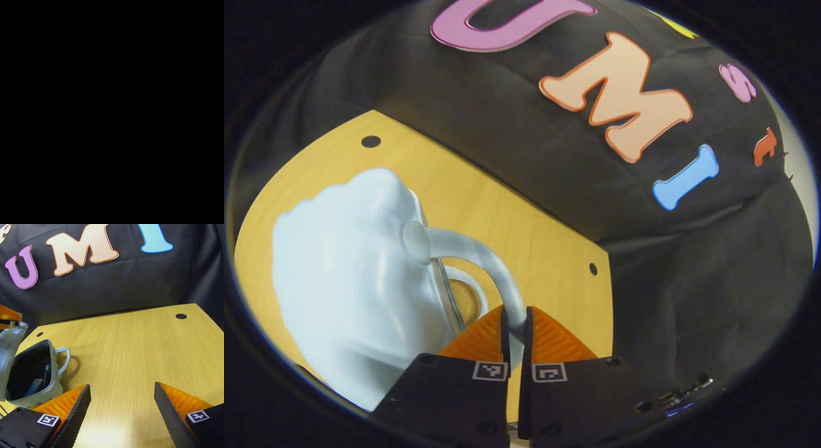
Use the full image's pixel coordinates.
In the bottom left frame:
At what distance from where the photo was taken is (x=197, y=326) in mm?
462

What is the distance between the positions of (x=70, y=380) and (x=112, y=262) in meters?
0.632

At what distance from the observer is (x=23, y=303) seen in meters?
0.753

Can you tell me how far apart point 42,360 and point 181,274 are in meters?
0.851

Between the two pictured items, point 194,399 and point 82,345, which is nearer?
point 194,399

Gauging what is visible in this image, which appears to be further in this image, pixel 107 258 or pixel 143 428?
pixel 107 258

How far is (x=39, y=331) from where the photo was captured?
2.744ft

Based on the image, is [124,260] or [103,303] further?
[103,303]

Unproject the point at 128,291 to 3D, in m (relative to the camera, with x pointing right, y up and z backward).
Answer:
(0.085, 0.271, -0.656)

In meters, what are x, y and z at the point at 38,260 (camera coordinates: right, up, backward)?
(-0.448, 0.500, -0.553)

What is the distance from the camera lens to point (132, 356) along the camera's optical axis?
442 millimetres

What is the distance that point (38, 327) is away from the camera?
900 millimetres

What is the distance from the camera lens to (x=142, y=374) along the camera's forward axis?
36.4 centimetres

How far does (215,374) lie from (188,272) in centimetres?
59.7

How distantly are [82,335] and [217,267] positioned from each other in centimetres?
90.7

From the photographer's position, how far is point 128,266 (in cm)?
56.3

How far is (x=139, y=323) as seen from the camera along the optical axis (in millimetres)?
606
